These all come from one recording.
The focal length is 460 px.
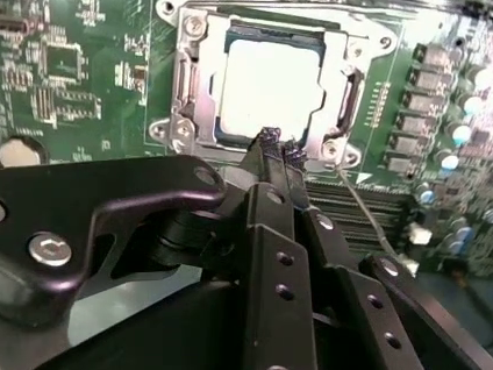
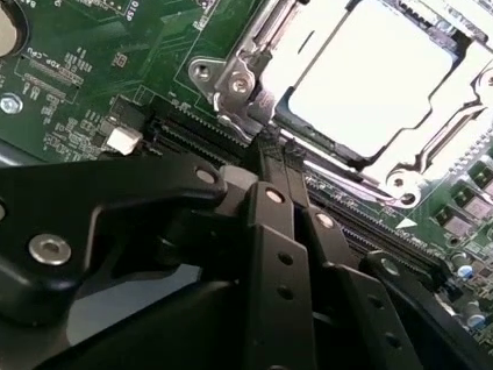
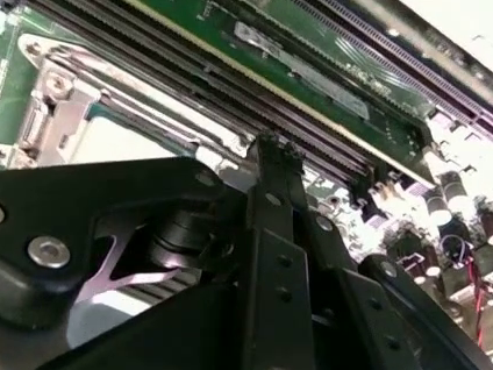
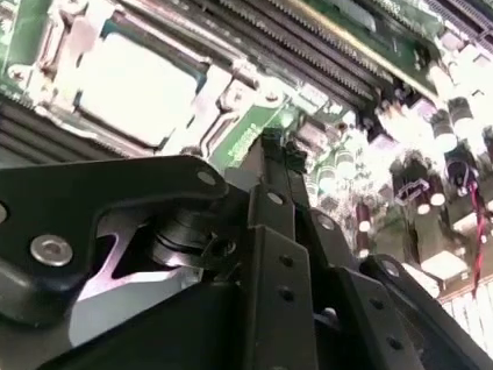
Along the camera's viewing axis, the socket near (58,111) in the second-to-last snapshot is 165 mm out.
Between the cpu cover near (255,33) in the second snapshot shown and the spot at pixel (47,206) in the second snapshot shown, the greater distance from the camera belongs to the cpu cover near (255,33) in the second snapshot shown.
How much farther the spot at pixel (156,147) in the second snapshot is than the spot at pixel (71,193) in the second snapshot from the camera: 82 mm.
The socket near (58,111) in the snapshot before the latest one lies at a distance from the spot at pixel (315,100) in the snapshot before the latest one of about 94 mm.
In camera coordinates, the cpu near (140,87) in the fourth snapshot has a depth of 184 mm.
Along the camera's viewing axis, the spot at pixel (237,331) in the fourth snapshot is 73 mm out.
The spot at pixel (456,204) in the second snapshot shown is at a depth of 183 mm.
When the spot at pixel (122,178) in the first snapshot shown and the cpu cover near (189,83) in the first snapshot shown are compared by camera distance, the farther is the cpu cover near (189,83) in the first snapshot shown.
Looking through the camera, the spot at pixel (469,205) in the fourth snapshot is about 204 mm away.
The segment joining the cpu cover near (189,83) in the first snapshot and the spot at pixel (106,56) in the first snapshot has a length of 39 mm.
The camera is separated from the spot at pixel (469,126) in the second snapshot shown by 164 mm.
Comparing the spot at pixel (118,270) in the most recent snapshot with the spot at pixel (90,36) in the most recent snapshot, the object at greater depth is the spot at pixel (90,36) in the most recent snapshot.
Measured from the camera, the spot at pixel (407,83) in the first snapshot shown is 210 mm away.
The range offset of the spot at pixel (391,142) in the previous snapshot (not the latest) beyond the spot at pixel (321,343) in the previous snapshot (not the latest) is 55 mm.
